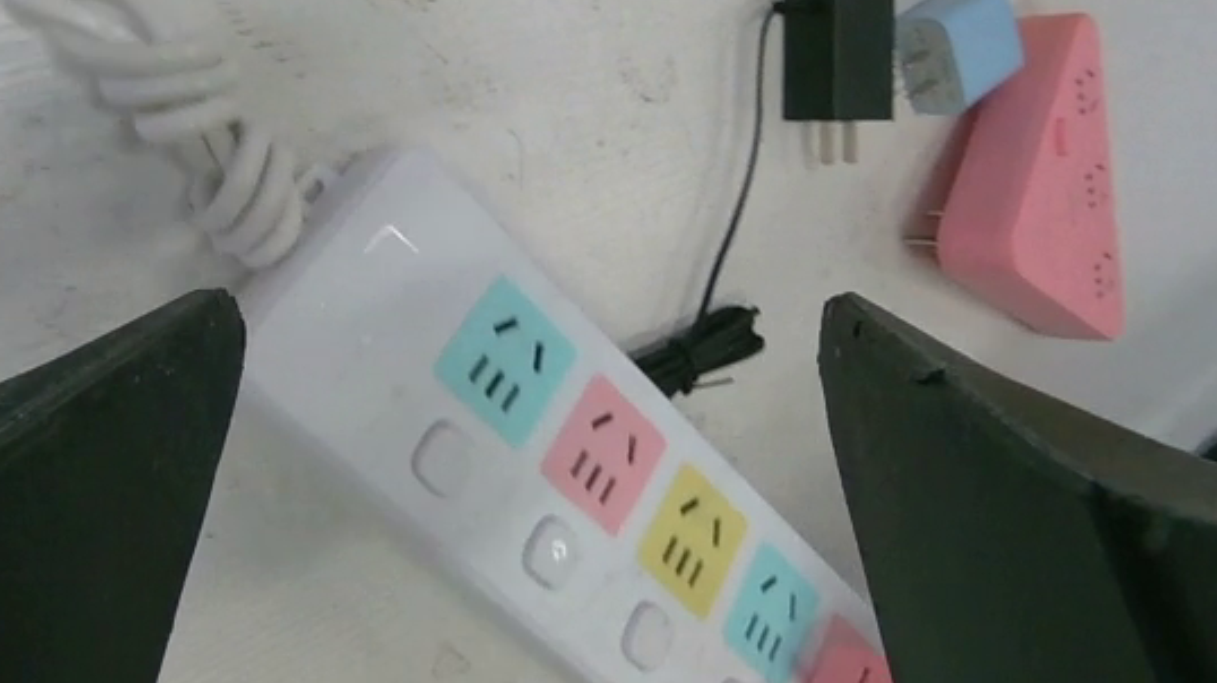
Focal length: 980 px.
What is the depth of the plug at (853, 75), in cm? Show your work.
True size ≈ 3.9 cm
Opposite edges: (783, 75), (892, 75)
Size in the image = 892 - 783 = 109 px
Distance = focal length * true size / size in the image = 980 * 3.9 / 109 = 35.1 cm
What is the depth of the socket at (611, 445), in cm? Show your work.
True size ≈ 3.1 cm
Opposite edges: (573, 500), (637, 409)
Size in the image = sqrt((637 - 573)^2 + (500 - 409)^2) = 111 px
Distance = focal length * true size / size in the image = 980 * 3.1 / 111 = 27.4 cm
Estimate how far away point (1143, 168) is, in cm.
51.4
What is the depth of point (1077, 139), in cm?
41.0
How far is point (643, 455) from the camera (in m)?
0.285
